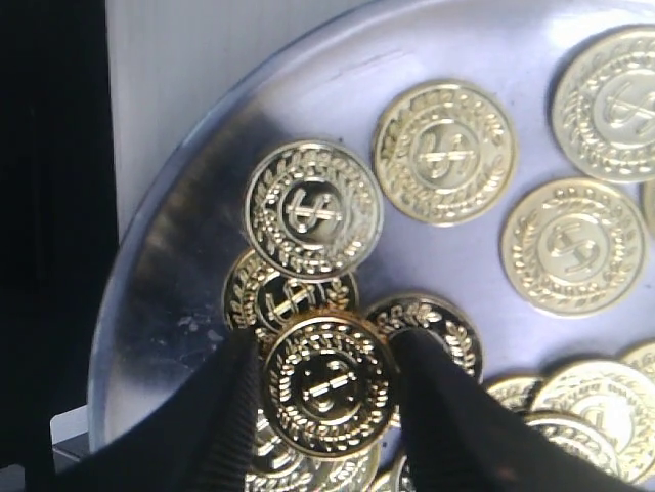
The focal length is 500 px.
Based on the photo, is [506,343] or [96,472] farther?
[506,343]

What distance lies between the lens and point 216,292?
127mm

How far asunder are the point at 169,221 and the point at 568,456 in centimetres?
9.3

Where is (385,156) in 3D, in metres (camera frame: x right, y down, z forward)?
(0.015, -0.017, 0.123)

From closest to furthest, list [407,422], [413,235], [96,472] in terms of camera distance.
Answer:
[96,472] → [407,422] → [413,235]

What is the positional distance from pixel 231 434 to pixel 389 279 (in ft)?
0.182

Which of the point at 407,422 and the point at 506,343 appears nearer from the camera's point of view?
the point at 407,422

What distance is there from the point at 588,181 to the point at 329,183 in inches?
2.47

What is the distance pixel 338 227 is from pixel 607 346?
7.3 cm

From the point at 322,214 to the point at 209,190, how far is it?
0.092 feet

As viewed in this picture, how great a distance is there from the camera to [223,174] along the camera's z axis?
12.1 centimetres

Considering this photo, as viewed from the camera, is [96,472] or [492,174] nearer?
[96,472]

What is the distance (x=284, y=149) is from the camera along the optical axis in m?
0.121

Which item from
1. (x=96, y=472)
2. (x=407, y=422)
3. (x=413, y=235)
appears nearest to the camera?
(x=96, y=472)

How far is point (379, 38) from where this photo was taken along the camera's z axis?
115 mm

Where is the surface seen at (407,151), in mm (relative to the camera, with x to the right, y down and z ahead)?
(20, -18, 123)

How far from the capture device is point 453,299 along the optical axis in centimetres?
12.8

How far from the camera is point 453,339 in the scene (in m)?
0.128

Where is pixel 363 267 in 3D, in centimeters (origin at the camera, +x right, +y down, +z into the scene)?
(1.0, 1.0, 12.7)

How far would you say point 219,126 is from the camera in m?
0.115

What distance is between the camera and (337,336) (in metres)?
0.123

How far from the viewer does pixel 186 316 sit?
126 mm

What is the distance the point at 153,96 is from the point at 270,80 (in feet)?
0.114
